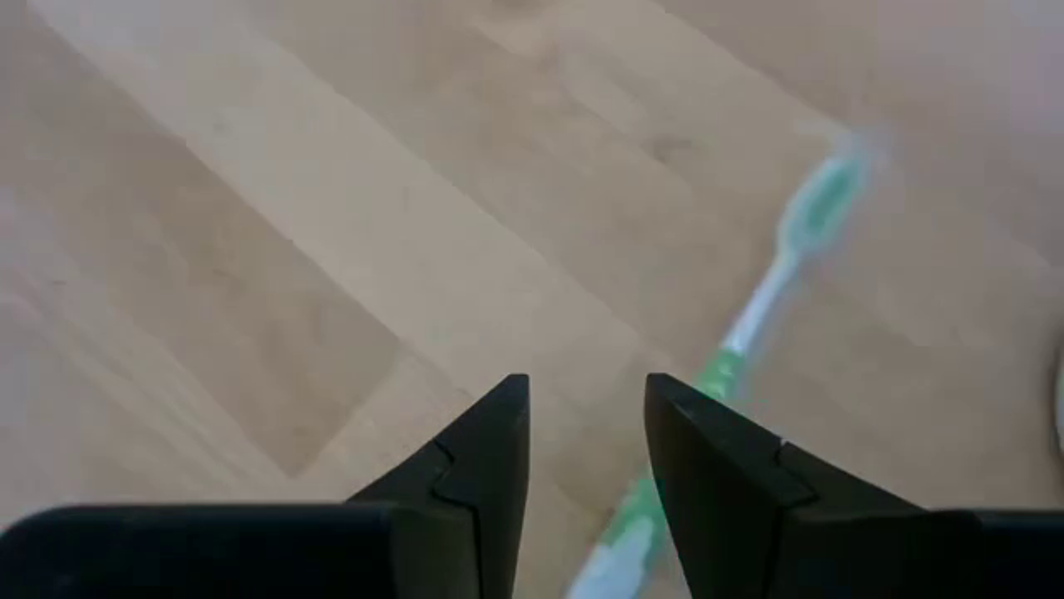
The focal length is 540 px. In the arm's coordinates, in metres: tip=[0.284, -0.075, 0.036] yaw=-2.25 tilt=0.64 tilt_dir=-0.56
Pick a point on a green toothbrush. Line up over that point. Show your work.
Green toothbrush: at (768, 300)
Going straight down, the gripper lands at: (586, 409)
Gap right in the image ≈ 0.055 m
Gap up in the image ≈ 0.031 m
Image right, in the arm's axes = (cos(yaw), sin(yaw)) = (cos(-2.25), sin(-2.25)) = (-0.628, -0.778)
Image up, in the arm's axes = (-sin(yaw), cos(yaw)) = (0.778, -0.628)
Move = gap right × image right + gap up × image up = 0.055 × (-0.628, -0.778) + 0.031 × (0.778, -0.628) = (-0.010, -0.062) m
New position = tip + move = (0.284, -0.075) + (-0.010, -0.062) = (0.274, -0.137) m
Length of the move = √((-0.010)² + (-0.062)²) = 0.063 m
Lined up already (within 0.02 m)? 0.063 ≥ 0.02, so no
